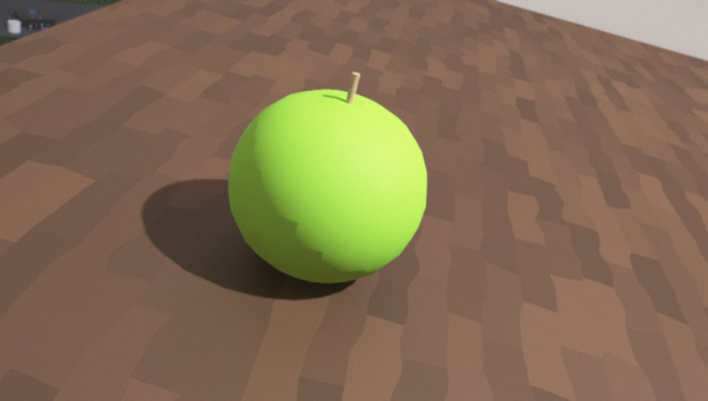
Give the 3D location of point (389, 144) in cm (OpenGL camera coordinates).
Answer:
(1.1, 1.8, -20.0)

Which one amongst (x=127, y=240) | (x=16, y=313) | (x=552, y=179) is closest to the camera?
(x=16, y=313)

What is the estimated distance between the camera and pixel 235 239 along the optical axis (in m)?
0.24

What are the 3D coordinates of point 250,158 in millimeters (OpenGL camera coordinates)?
(-33, 13, -200)

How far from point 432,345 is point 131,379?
3.82 inches

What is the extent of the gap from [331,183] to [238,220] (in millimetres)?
39

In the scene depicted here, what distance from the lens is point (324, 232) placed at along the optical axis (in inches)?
7.61

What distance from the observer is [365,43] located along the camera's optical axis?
511 mm

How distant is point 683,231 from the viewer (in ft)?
1.13

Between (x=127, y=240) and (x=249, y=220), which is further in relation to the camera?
(x=127, y=240)

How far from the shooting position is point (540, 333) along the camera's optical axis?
23.4 cm

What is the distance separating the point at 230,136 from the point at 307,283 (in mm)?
114

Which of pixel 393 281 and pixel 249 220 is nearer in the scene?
pixel 249 220

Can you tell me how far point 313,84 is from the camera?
0.40 meters

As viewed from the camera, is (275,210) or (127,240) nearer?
(275,210)

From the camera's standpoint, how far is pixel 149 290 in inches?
8.04

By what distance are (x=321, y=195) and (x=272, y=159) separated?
1.9 cm

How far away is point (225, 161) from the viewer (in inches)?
11.38

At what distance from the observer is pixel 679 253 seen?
0.32 metres

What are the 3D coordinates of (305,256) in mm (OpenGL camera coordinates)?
(-15, -18, -199)

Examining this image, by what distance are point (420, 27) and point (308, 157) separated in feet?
1.48

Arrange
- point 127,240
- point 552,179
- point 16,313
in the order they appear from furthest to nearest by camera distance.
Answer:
point 552,179, point 127,240, point 16,313

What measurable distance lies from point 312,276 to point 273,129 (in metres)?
0.05
